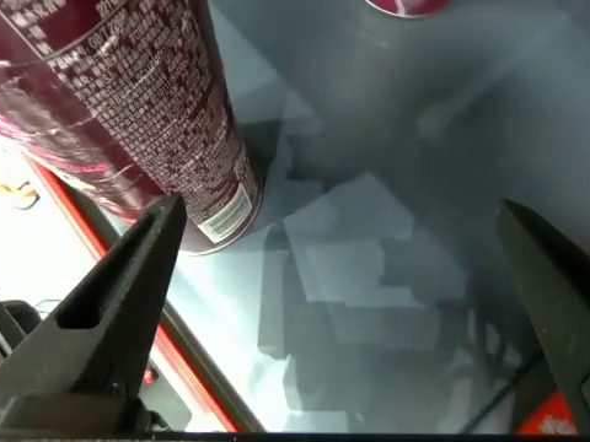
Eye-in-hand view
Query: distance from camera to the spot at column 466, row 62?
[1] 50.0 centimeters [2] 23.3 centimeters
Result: [2] 23.3 centimeters
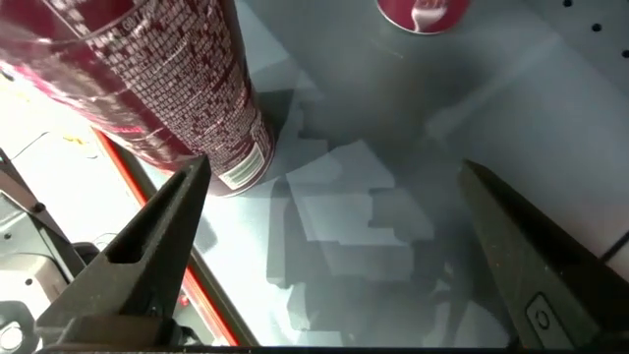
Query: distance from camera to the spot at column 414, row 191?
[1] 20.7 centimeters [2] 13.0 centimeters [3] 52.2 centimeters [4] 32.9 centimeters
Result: [1] 20.7 centimeters
